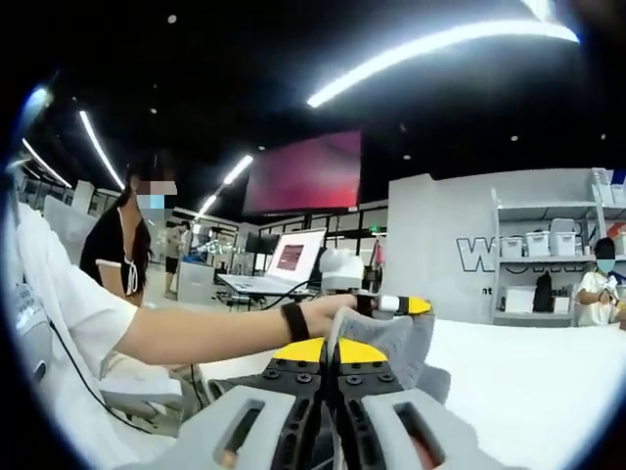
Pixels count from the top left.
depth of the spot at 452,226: 7.9 ft
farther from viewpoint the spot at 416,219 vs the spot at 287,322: The spot at 416,219
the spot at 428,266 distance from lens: 8.2 ft
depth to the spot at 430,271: 8.1 ft
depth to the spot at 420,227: 8.9 ft
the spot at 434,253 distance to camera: 8.2 ft
